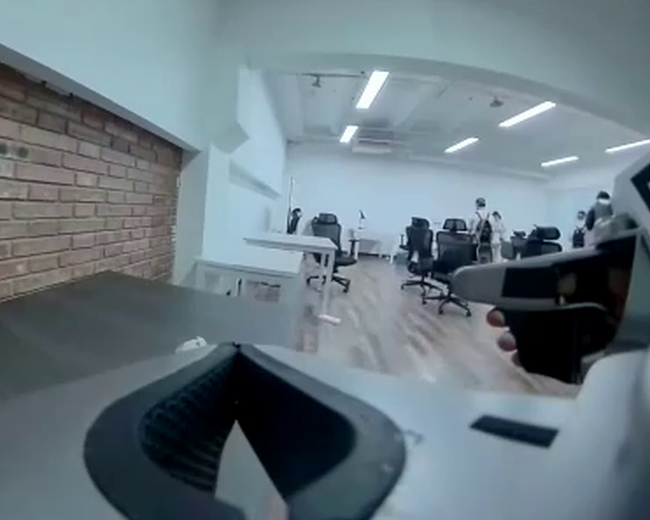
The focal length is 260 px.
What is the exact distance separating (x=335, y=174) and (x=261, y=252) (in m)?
4.525

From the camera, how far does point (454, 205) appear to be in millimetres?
6475

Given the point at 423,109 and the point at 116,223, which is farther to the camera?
the point at 423,109

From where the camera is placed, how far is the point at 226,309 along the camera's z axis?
2.729 ft

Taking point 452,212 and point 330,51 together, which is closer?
point 330,51

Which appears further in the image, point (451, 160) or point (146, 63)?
point (451, 160)

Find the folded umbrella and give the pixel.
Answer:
(191, 345)

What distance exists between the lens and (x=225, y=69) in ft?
4.417

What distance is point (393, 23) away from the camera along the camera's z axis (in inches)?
57.49

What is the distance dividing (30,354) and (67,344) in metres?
0.087

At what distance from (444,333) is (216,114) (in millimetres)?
3012

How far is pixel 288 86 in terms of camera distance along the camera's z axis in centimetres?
390.3

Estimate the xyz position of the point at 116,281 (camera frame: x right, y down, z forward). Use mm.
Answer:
(-778, 112, 812)

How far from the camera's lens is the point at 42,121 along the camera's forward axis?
42.3 cm

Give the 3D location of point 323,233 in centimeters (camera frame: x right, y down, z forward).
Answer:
(-2.1, -42.4, 441.9)

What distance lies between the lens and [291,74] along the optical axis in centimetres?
337.9

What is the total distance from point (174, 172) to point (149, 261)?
0.579 m

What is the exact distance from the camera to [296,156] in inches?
227.46
